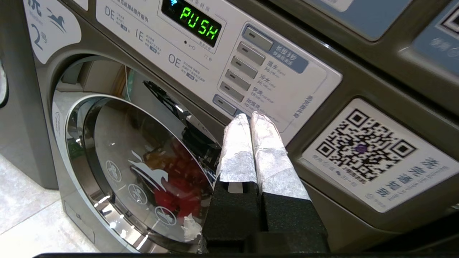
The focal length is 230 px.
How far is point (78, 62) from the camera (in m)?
0.36
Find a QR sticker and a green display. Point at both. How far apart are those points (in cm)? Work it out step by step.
QR sticker: pixel (373, 153), depth ≈ 20.8 cm
Green display: pixel (195, 23), depth ≈ 22.2 cm
Offset in the image plane ≈ 20.3 cm
Depth offset = 22.2 − 20.8 = 1.4 cm
Straight-line distance = √(offset in the image plane² + depth offset²) = √(20.3² + 1.4²) = 20.3 cm
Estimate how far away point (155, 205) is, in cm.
50.1
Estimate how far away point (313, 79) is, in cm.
19.7
